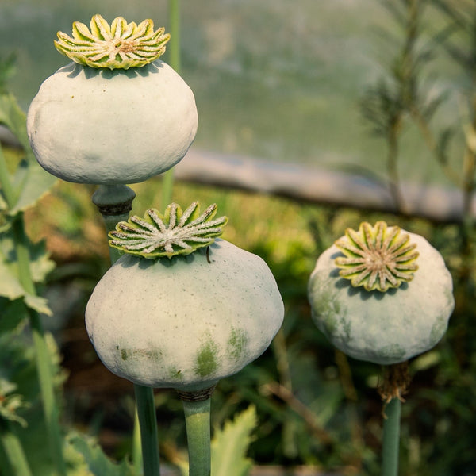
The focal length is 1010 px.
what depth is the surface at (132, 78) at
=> It's 26.0 cm away.
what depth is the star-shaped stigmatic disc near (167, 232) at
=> It's 25.9 cm away.
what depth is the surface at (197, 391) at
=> It's 26.8 cm away.
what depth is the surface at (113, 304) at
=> It's 25.6 cm away.
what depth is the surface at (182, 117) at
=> It's 26.3 cm away.
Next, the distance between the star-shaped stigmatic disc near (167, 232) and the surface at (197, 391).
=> About 4.4 cm apart.
